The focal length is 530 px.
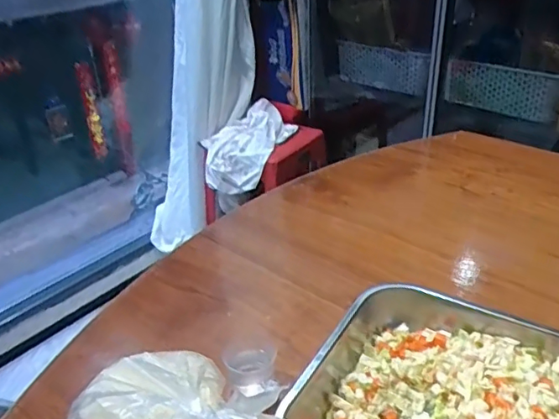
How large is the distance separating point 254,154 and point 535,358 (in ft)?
4.187

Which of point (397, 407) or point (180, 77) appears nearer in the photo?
point (397, 407)

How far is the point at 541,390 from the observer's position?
334 mm

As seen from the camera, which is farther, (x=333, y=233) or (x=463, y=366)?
(x=333, y=233)

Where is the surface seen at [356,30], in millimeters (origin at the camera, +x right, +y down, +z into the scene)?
(274, -637, 1881)

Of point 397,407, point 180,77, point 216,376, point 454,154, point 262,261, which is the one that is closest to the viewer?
point 216,376

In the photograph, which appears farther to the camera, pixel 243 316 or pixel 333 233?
pixel 333 233

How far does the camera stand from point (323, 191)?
612 millimetres

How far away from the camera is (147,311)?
0.451m

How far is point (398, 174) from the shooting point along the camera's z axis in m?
0.663

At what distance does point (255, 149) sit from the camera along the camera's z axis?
161.1cm

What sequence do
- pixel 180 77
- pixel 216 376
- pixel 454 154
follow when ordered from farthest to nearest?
pixel 180 77, pixel 454 154, pixel 216 376

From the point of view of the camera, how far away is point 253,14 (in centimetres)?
175.3

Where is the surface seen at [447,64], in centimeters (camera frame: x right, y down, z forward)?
(48.4, -41.8, 151.4)

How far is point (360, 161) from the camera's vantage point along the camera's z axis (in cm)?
68.8

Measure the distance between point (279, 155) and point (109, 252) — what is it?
67.6 centimetres

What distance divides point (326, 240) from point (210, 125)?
4.269 feet

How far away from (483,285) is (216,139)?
1.259 metres

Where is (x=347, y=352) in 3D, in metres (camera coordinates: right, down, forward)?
(0.051, 0.107, 0.398)

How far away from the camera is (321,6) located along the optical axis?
5.790ft

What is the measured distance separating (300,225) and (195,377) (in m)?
0.294

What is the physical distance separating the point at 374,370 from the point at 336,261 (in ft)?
0.493

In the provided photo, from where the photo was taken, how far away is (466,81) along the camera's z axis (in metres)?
1.527
